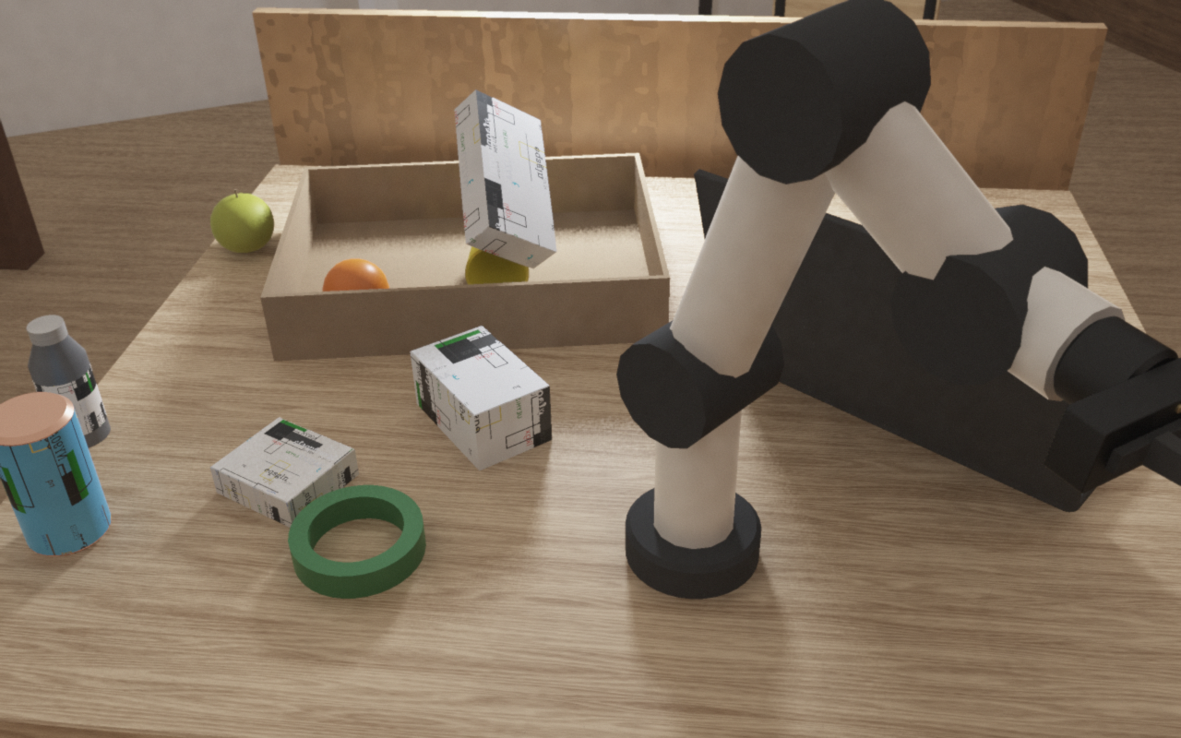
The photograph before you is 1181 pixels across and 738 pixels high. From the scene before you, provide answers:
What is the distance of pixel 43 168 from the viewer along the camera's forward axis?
3.725 m

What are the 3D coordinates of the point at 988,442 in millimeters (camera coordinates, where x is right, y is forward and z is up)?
(332, 942, -61)

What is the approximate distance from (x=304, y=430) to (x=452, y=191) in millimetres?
467

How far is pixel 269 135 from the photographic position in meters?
3.923

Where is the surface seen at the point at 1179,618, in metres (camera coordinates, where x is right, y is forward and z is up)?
(0.437, 0.837, -0.185)

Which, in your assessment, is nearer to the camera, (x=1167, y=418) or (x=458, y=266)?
(x=1167, y=418)

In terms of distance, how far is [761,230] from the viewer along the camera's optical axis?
0.665 meters

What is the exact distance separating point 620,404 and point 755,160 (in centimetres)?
47.1

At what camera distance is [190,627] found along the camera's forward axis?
84.6 centimetres

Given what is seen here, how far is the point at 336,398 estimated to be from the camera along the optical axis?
3.557 feet

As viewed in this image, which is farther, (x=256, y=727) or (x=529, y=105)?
(x=529, y=105)

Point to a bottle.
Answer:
[66, 374]

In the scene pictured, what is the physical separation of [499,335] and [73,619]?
18.49 inches

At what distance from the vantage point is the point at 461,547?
91.2cm

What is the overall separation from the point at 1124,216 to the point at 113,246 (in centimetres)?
295.5

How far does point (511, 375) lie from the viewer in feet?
3.288

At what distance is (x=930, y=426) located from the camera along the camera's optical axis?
98.0 centimetres
